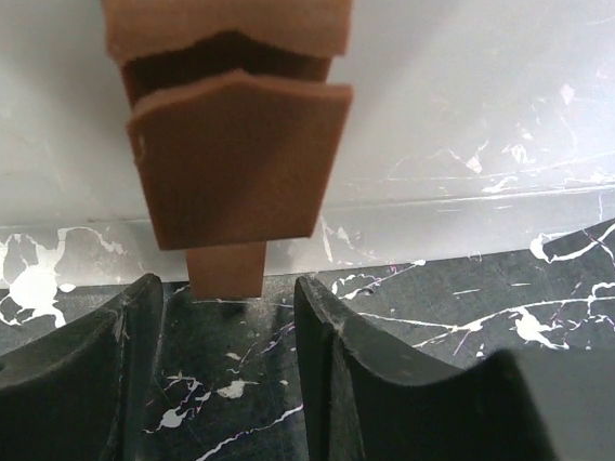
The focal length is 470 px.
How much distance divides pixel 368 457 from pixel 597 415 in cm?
3.5

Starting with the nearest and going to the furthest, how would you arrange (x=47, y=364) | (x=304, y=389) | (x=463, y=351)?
(x=47, y=364), (x=304, y=389), (x=463, y=351)

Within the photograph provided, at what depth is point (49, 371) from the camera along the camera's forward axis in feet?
0.217

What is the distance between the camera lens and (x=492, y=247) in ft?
0.613

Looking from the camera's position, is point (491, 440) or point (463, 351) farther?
point (463, 351)

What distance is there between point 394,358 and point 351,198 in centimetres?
10.2

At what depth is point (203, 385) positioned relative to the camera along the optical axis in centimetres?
15.7

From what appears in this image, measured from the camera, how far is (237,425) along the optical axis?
0.508 feet

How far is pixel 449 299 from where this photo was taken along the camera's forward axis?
17.9 centimetres

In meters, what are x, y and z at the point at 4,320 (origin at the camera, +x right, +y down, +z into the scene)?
(-0.104, 0.031, 0.150)

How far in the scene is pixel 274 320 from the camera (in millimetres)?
167

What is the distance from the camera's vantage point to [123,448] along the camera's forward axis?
0.312ft

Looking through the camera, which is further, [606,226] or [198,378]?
[606,226]

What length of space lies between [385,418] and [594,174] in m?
0.180

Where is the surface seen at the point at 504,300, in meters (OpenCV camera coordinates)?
(0.071, 0.026, 0.182)

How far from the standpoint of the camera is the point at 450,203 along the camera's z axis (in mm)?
188

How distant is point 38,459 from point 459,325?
5.88 inches
